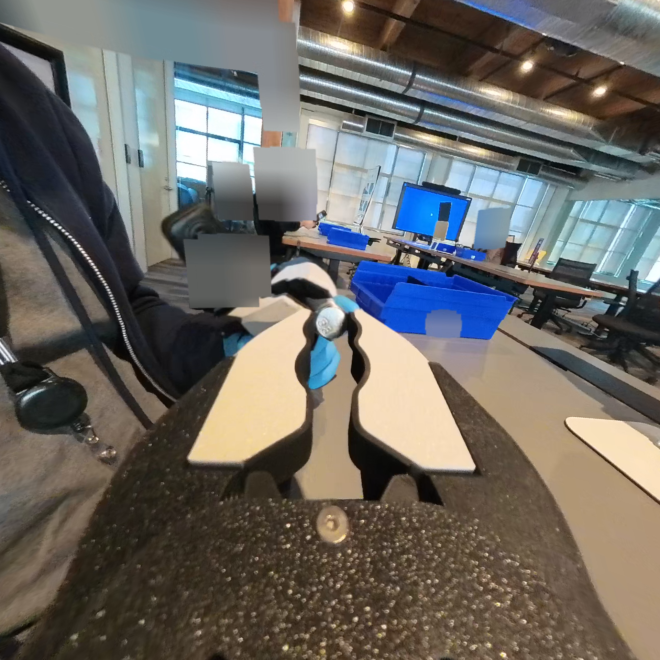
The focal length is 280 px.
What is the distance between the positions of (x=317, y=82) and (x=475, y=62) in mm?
2176

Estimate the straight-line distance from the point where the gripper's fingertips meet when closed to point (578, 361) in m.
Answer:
0.703

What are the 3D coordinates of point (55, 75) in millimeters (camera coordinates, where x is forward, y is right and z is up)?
(548, -544, 504)

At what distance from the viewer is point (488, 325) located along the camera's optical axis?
0.596 meters

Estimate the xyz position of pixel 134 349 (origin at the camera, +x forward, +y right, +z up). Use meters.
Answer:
(0.270, -0.191, -0.019)

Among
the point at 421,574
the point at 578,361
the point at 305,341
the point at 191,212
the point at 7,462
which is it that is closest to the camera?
the point at 421,574

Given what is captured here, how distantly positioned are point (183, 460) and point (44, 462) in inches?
7.03

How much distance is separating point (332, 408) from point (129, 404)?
18.8 cm

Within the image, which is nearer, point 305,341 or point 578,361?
point 305,341

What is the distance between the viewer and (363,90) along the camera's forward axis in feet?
13.823

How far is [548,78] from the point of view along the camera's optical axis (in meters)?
3.658

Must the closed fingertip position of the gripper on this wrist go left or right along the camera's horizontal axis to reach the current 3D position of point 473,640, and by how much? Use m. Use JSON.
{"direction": "right", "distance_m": 0.019}

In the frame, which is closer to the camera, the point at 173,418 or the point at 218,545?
the point at 218,545

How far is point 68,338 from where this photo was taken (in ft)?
0.698

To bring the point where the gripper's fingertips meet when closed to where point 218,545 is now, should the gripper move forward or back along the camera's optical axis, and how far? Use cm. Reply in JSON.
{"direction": "back", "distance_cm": 9.8}

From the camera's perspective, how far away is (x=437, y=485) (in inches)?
2.38

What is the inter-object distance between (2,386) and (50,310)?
0.212 ft

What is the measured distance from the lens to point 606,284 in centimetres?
363.9

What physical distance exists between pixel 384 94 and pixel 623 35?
2917 mm

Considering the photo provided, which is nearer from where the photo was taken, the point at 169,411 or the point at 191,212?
the point at 169,411

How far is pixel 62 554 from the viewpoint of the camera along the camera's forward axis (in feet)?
0.540

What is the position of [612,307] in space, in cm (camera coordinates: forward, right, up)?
(365.2, 372.4, 29.2)

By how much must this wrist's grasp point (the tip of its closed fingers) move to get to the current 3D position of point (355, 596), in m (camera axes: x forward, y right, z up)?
(-0.103, 0.003, -0.049)

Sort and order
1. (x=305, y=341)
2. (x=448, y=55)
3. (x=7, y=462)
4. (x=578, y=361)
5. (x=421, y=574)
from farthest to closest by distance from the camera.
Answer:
(x=448, y=55)
(x=578, y=361)
(x=7, y=462)
(x=305, y=341)
(x=421, y=574)

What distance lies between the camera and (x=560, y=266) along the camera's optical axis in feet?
13.452

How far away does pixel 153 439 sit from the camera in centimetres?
6.8

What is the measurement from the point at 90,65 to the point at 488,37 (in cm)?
408.5
